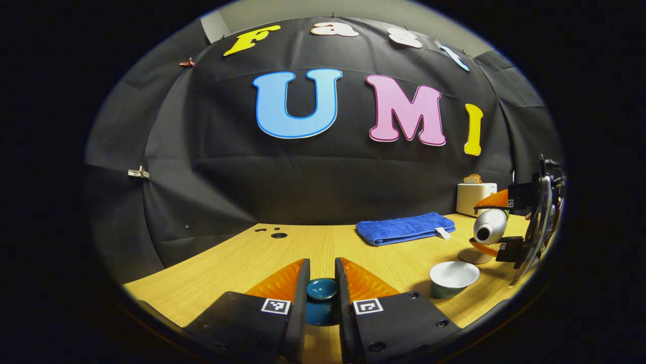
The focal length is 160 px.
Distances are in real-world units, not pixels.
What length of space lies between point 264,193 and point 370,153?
17.31 inches

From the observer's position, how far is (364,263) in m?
0.322

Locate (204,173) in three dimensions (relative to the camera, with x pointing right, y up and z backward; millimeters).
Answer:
(-484, 53, -540)

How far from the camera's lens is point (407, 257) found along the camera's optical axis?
1.037 feet

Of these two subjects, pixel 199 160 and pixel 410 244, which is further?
pixel 199 160

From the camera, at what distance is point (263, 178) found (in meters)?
0.585

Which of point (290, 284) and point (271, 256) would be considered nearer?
point (290, 284)

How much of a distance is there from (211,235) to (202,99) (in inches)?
27.21

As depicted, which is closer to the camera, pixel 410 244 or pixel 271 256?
pixel 271 256

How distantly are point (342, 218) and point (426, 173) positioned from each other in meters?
0.428

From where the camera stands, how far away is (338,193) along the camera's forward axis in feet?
2.004

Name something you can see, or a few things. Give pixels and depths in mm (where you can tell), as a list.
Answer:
- wooden table (303, 247): 424 mm
- uncovered teacup (453, 278)
- brown coaster (472, 256)
- folded blue towel (404, 228): 472 mm
- dark blue teacup lid (322, 292): 90 mm
- white toaster (473, 198)

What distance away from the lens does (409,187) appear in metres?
0.608

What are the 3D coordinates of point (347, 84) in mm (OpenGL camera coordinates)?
(98, 437, -501)

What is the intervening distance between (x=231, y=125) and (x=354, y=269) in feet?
2.123

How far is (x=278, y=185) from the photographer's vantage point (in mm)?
596

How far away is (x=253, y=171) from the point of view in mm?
572

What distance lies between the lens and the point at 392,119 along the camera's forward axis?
1.744 ft
